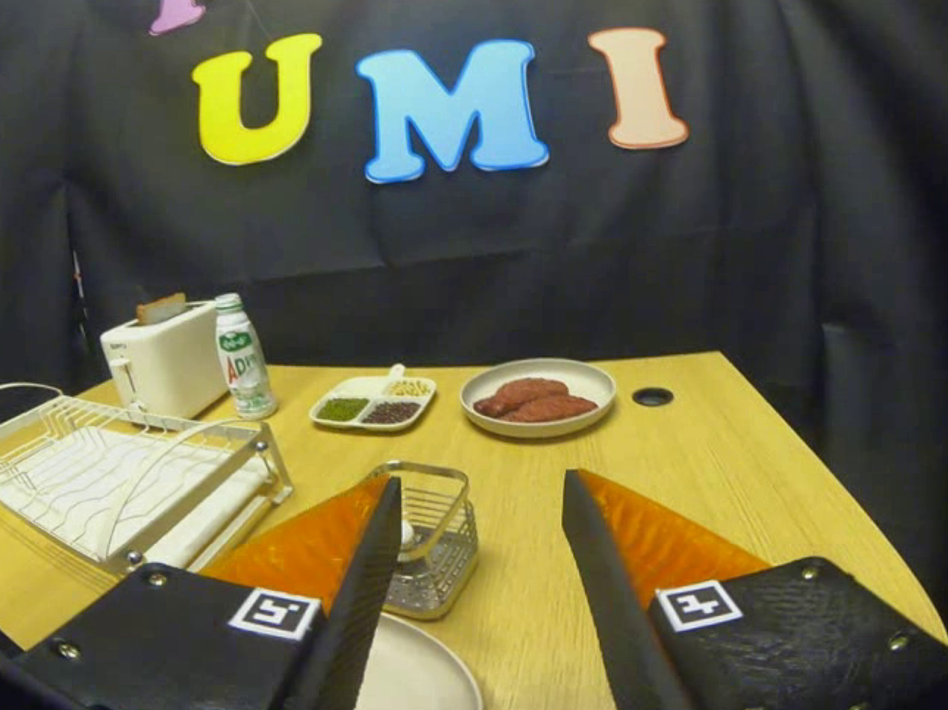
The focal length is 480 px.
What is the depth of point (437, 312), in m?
0.89
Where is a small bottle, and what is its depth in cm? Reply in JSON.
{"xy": [240, 352], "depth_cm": 57.5}
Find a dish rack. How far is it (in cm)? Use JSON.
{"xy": [141, 488], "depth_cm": 38.6}
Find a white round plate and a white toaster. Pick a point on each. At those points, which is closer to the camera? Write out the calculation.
White round plate: pixel (593, 385), depth ≈ 61.7 cm
White toaster: pixel (160, 356), depth ≈ 53.3 cm
Depths: 53.3 < 61.7
Closer: white toaster
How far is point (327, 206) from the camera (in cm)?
85.4
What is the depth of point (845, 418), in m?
0.66
